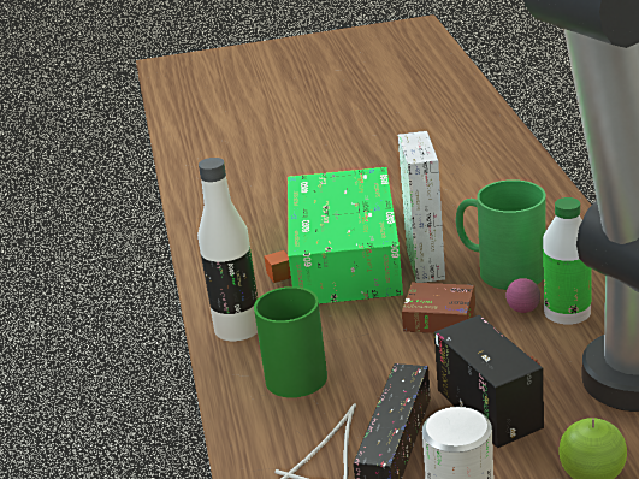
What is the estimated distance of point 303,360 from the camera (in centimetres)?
141.6

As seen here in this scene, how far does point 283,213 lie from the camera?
1828mm

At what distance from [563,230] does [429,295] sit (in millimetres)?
192

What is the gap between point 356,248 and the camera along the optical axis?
61.71 inches

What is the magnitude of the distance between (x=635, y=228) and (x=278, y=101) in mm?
1041

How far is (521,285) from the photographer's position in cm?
151.7

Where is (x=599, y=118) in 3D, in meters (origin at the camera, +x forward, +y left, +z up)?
(1.174, -0.267, 0.115)

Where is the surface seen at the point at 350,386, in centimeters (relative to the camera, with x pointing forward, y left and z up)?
(144.4, -3.6, -17.1)

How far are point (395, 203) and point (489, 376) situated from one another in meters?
0.561

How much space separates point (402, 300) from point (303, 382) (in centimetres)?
22.3

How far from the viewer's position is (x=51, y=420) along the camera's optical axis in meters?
2.717

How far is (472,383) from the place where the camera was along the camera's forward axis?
132.8cm

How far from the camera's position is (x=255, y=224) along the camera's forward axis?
180.8 cm

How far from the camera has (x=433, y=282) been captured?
63.88 inches

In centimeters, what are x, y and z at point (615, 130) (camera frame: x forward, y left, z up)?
(117.6, -28.2, 10.4)

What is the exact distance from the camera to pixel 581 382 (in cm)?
140.5
